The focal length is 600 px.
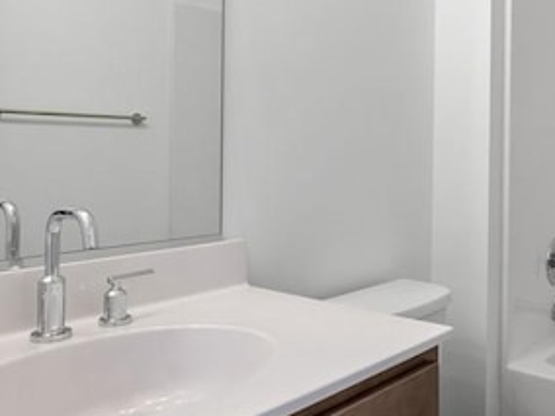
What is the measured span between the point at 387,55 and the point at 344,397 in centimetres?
108

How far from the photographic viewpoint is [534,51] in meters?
1.77

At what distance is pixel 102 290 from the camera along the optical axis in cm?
113

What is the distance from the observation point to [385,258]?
65.9 inches

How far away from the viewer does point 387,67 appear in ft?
5.35

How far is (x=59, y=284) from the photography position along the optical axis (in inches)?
40.0

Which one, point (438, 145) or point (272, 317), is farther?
point (438, 145)

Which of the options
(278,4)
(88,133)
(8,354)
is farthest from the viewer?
(278,4)

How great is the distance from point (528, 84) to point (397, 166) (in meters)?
0.52

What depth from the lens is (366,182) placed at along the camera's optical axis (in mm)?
1603

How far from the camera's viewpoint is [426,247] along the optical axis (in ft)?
5.93

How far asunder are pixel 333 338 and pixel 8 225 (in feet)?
1.79

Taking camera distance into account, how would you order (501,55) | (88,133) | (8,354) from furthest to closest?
(501,55) > (88,133) > (8,354)

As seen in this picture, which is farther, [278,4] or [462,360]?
[462,360]

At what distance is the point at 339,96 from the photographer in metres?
1.51

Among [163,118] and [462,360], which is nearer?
[163,118]

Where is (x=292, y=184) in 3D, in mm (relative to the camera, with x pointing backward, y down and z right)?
(-1434, -58, 41)

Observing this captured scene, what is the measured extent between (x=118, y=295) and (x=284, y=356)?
0.33 meters

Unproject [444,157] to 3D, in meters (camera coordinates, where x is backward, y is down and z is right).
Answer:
(-1.78, -0.16, 0.52)

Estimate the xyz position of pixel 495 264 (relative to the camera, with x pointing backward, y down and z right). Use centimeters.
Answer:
(-168, 17, 64)

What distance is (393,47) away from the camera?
64.7 inches

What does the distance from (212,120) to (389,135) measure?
59 cm

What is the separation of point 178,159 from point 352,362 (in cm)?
59
